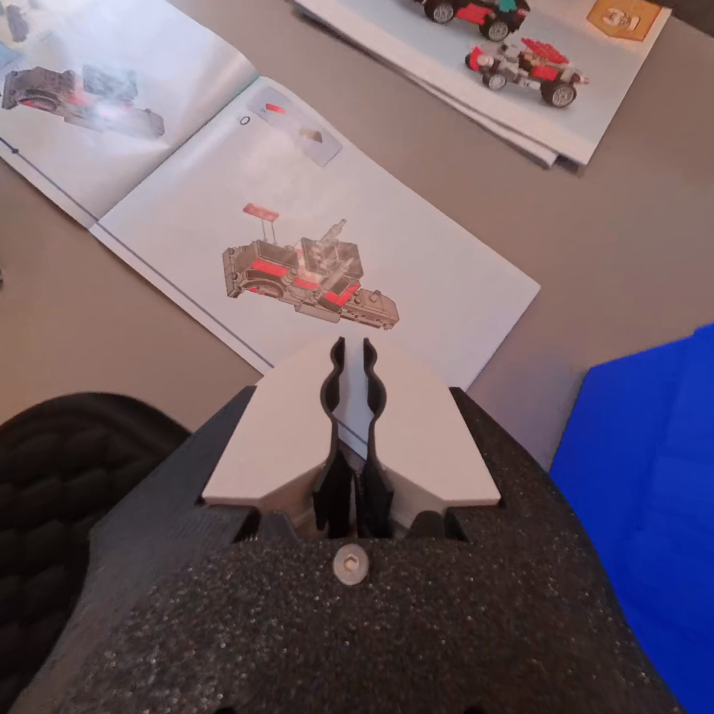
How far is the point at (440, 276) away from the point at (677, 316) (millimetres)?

127

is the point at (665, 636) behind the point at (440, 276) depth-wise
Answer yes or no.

no

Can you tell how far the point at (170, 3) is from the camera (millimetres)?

176

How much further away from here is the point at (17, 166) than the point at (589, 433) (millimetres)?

30

